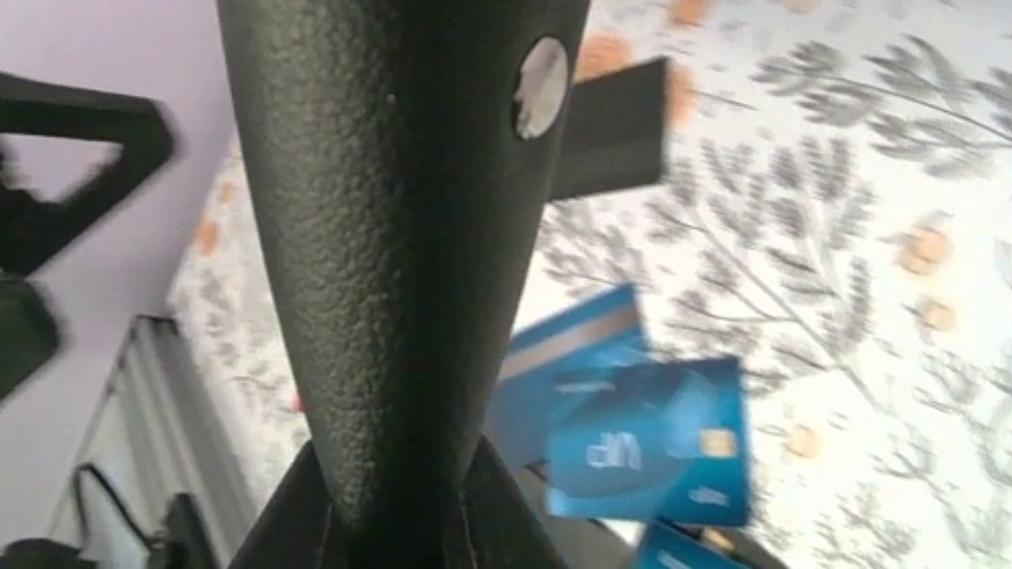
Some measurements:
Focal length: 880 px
i wonder if the blue VIP card located at (650, 434) is wider than 10 centimetres
Answer yes or no. no
Give me the range from the camera to the blue VIP card located at (650, 434). Reply in plain English. From the lens, the blue VIP card located at (650, 434) is about 31.0 centimetres away.
